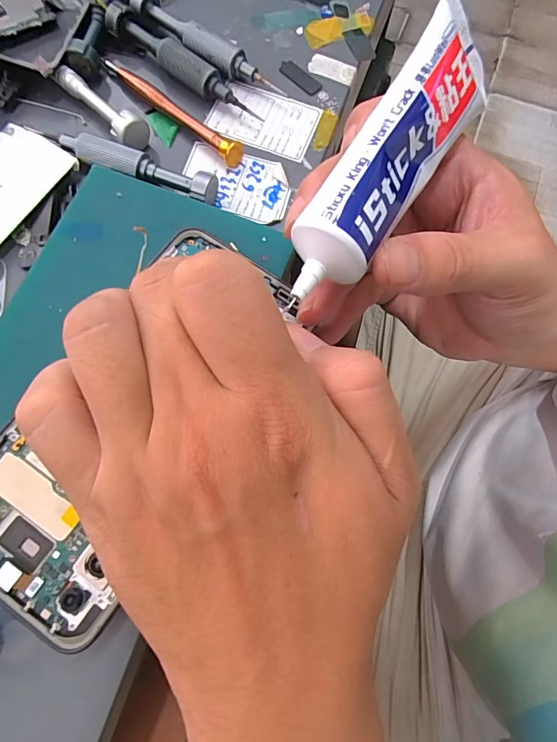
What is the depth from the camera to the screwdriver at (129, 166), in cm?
21.0
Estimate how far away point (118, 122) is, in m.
0.21
